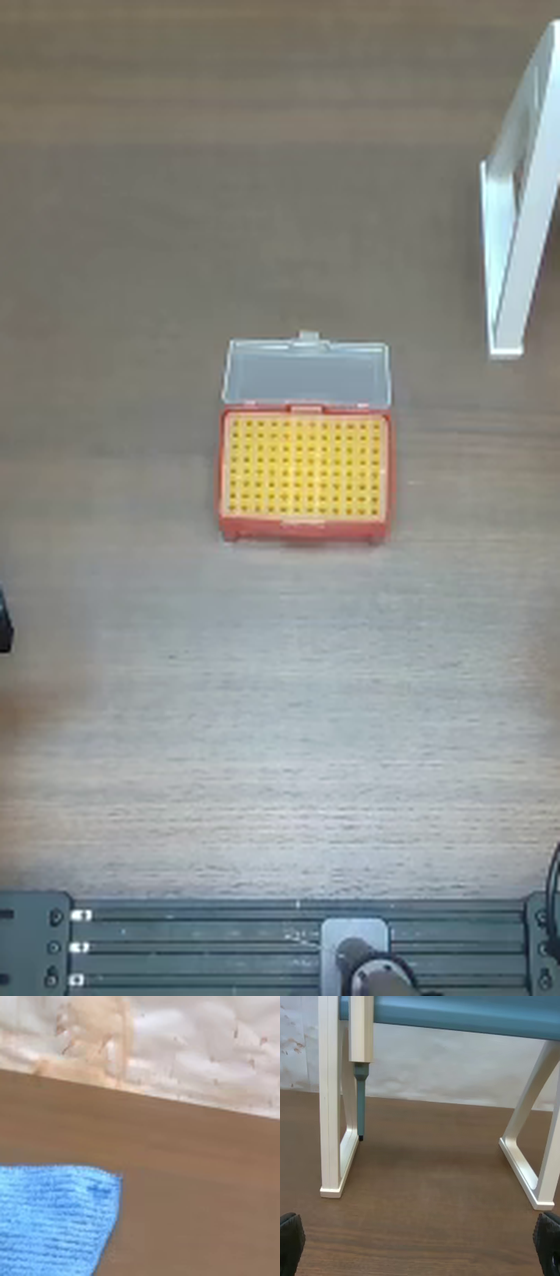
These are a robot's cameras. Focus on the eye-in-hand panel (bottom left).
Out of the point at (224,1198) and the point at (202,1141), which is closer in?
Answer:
point at (224,1198)
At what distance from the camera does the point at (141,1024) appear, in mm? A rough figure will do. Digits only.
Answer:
595
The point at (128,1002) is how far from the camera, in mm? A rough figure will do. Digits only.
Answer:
589
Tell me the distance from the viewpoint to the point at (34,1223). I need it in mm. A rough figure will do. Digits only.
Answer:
404
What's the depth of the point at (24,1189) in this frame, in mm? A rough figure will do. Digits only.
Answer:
437
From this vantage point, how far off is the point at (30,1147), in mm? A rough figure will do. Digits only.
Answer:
499
